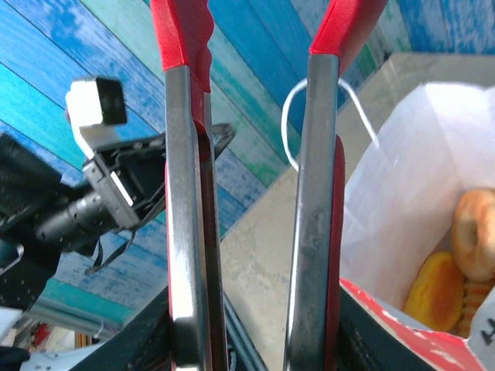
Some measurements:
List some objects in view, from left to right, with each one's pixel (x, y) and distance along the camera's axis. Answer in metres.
yellow bread roll: [435, 298], 0.365 m
white paper bag: [437, 144], 0.328 m

